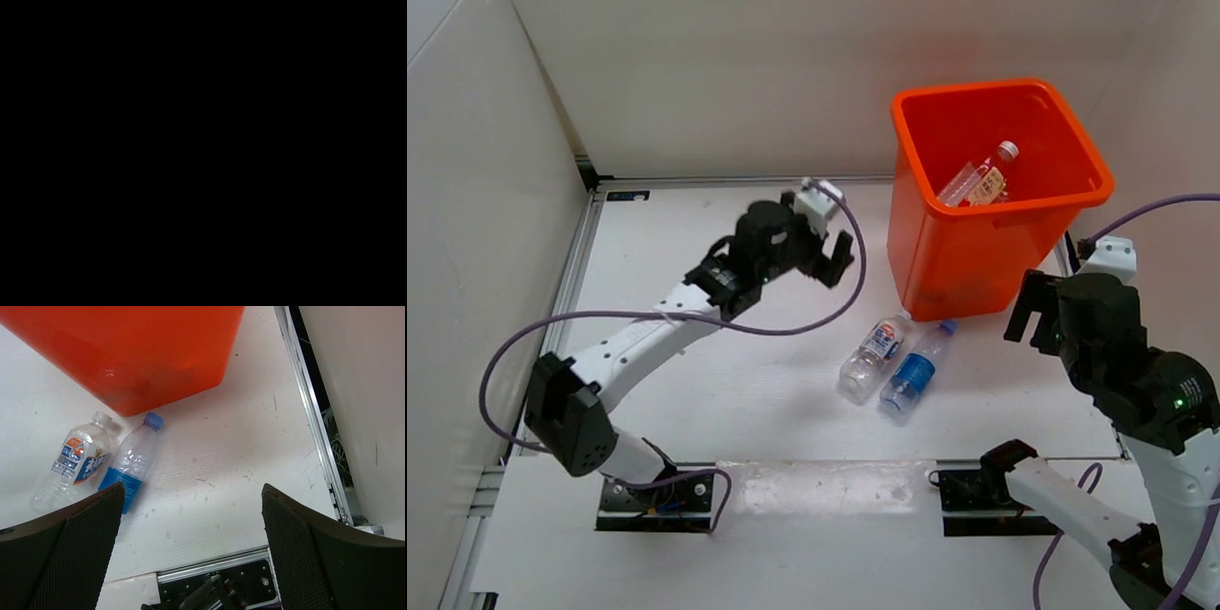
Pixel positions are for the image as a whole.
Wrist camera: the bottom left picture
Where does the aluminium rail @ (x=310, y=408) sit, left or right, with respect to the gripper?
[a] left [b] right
[b]
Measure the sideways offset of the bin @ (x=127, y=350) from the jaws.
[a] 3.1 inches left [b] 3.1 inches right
[a]
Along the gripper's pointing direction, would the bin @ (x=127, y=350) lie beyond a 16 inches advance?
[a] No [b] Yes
[a]
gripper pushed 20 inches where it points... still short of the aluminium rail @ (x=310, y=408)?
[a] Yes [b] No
[b]
